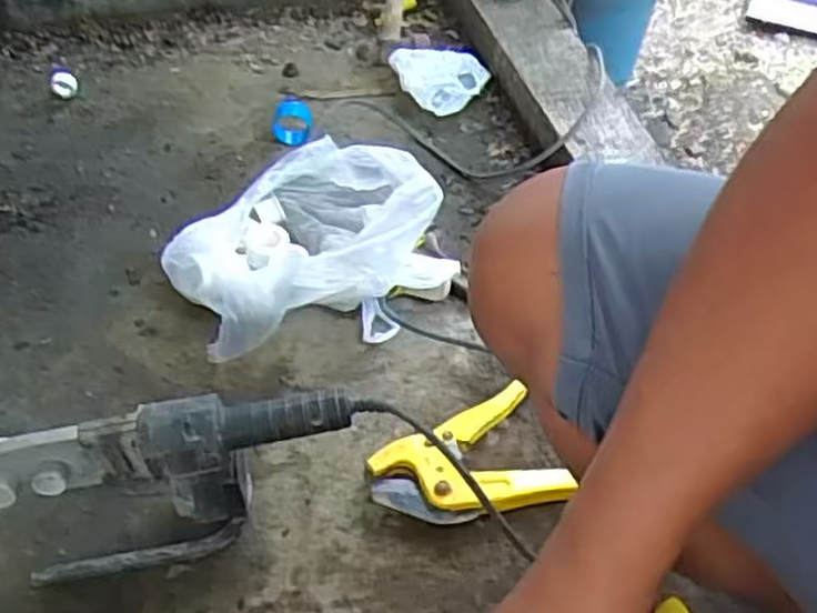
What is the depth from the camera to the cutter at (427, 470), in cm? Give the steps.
Opposite edges: (367, 473), (527, 393)
Actual span parallel to the image plane ~ 16.0 cm
Span in pixels = sqrt((527 - 367)**2 + (473 - 393)**2) = 179 px
Focal length ~ 830 px
Distance from the camera = focal length * actual span / span in pixels = 830 * 16.0 / 179 = 74.2 cm
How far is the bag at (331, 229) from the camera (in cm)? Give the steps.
Opposite edges: (188, 301), (433, 176)
Actual span parallel to the image plane ~ 28.5 cm
Span in pixels = sqrt((433 - 188)**2 + (301 - 176)**2) = 275 px
Distance from the camera = focal length * actual span / span in pixels = 830 * 28.5 / 275 = 86.0 cm
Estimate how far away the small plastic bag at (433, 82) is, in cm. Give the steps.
Opposite edges: (393, 71), (489, 71)
Actual span parallel to the image plane ~ 13.5 cm
Span in pixels = 489 - 393 = 96 px
Distance from the camera = focal length * actual span / span in pixels = 830 * 13.5 / 96 = 116.7 cm
